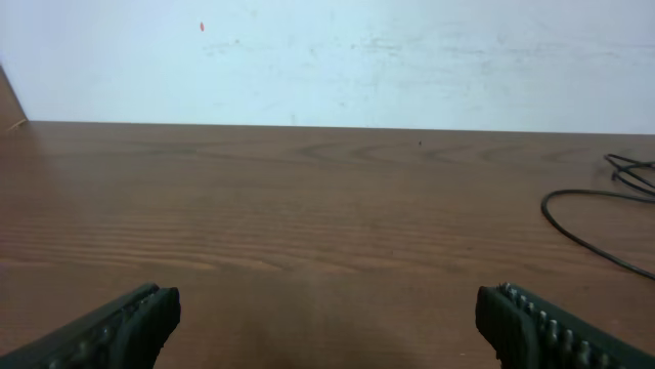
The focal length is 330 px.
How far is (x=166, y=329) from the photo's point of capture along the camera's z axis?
94 millimetres

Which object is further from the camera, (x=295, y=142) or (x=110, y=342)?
(x=295, y=142)

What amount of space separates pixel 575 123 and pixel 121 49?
823mm

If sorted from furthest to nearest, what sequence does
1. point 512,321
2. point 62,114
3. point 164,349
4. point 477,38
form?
point 62,114
point 477,38
point 164,349
point 512,321

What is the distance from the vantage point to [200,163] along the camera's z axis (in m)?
0.50

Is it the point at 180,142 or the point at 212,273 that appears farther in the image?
the point at 180,142

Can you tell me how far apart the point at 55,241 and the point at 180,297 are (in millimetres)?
175

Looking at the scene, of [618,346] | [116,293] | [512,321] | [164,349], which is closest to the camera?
[618,346]

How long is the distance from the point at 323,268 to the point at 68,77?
1.875ft

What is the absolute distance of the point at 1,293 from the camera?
295 millimetres

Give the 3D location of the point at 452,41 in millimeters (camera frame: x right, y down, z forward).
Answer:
(201, -236, 543)

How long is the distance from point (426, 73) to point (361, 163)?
0.682 ft

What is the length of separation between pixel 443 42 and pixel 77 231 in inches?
22.67

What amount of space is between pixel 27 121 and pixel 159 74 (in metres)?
0.28

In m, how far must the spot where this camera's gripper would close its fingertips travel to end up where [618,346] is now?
0.07

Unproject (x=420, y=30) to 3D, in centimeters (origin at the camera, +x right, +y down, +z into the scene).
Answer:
(14.5, -24.9, 53.2)

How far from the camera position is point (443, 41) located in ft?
1.78

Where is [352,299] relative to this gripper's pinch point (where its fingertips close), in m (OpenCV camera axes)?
(0.021, 0.068, 0.201)

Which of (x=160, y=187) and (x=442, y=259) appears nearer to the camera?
(x=442, y=259)

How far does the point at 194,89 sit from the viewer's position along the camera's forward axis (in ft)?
1.90

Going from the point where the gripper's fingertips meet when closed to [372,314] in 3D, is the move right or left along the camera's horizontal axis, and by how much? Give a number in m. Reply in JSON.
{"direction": "right", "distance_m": 0.037}

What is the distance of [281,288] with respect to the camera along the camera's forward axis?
0.31 m

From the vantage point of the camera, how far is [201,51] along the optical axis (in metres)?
0.55

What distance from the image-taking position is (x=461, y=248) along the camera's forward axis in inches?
13.90

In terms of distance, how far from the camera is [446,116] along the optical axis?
61.2 centimetres

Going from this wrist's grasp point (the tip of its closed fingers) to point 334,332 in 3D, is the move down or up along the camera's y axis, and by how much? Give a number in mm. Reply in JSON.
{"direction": "down", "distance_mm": 85}

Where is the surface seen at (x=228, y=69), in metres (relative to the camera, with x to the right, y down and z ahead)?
(-0.172, -0.196, 0.561)
